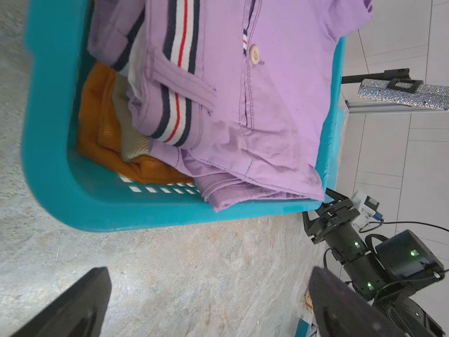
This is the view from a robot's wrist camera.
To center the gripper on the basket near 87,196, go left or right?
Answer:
Left
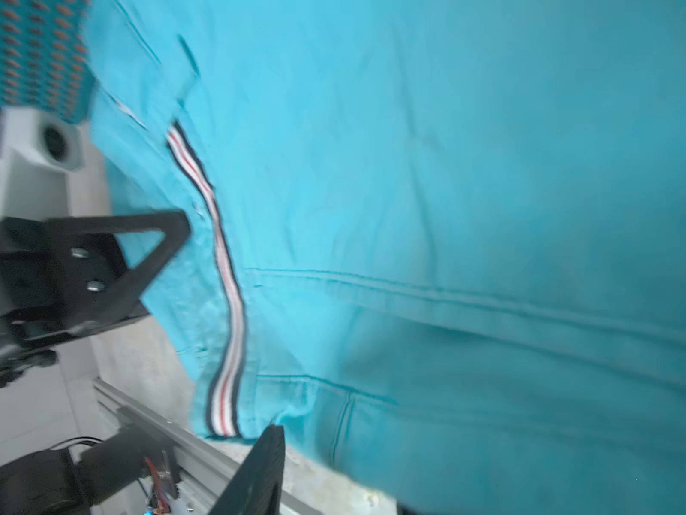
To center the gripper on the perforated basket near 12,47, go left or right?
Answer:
Left
